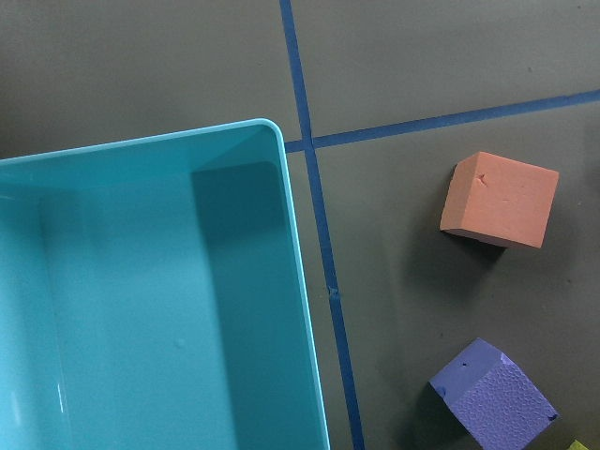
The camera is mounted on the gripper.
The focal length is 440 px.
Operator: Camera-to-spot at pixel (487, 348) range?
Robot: About 0.358m.
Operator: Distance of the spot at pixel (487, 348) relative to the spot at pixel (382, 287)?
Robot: About 0.097m.
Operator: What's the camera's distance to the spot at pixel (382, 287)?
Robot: About 0.388m.
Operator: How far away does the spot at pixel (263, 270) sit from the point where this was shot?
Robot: About 0.388m.
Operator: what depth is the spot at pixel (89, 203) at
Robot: About 0.392m.
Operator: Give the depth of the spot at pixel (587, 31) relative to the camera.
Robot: About 0.388m.
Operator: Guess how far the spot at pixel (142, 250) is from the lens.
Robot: About 0.390m.
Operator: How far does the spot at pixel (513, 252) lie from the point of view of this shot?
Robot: About 0.386m.
